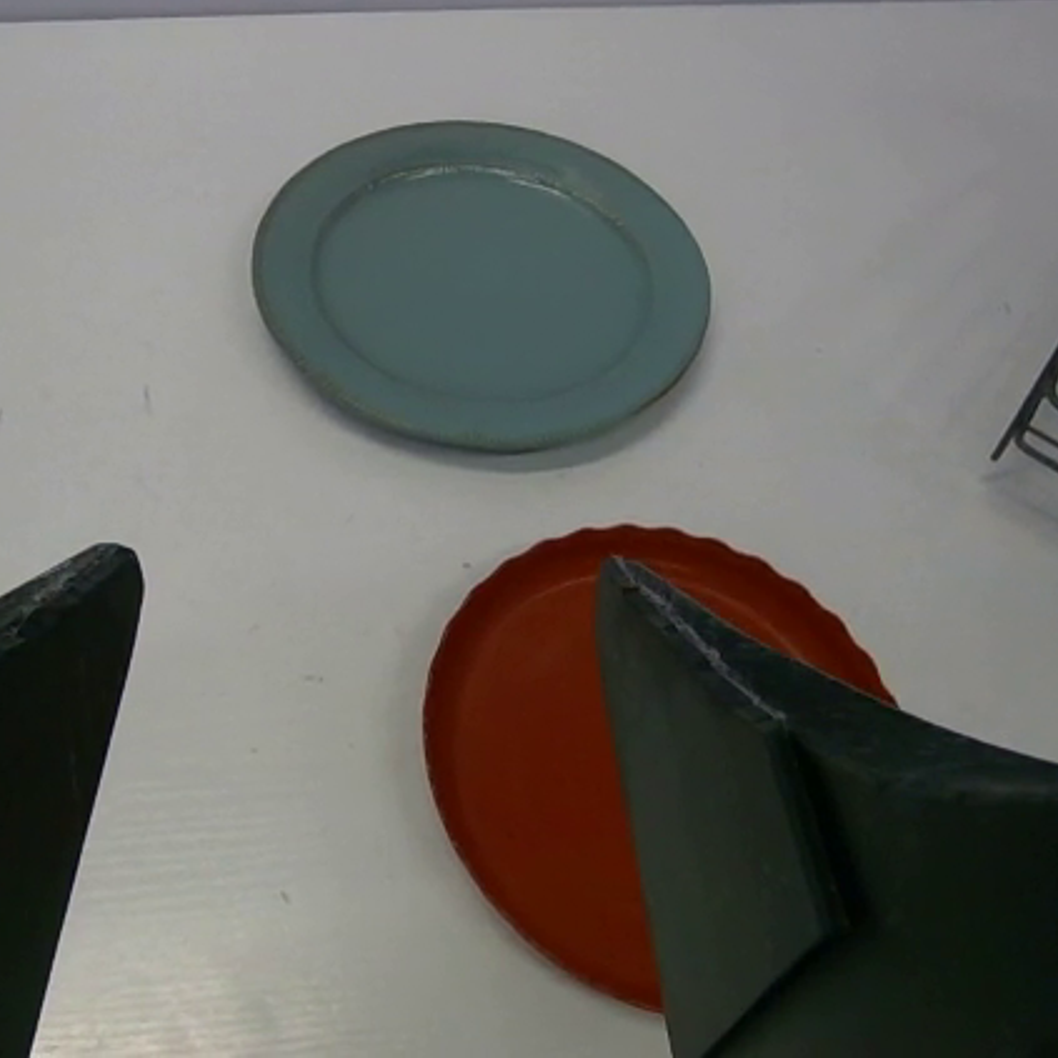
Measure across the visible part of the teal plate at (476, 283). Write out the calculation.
True size ~ 21.6 cm
Edge pixels: (255, 240), (704, 330)
Size in pixels = sqrt((704 - 255)**2 + (330 - 240)**2) = 458 px
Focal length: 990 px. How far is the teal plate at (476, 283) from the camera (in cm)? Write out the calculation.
Depth = focal length * true size / size in pixels = 990 * 21.6 / 458 = 46.7 cm
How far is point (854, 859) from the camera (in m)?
0.064
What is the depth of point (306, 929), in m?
0.313
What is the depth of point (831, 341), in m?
0.480
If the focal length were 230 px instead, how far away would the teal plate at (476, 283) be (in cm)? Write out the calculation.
Depth = focal length * true size / size in pixels = 230 * 21.6 / 458 = 10.8 cm
